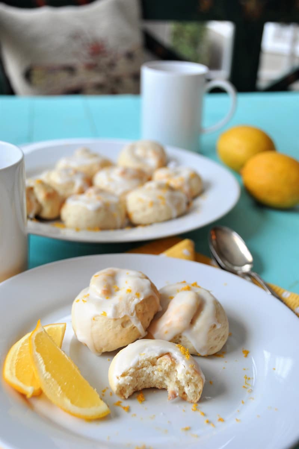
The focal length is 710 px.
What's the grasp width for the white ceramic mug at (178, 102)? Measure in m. about 0.112 meters
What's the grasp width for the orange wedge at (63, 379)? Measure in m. about 0.028 meters
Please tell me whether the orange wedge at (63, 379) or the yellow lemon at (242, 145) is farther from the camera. the yellow lemon
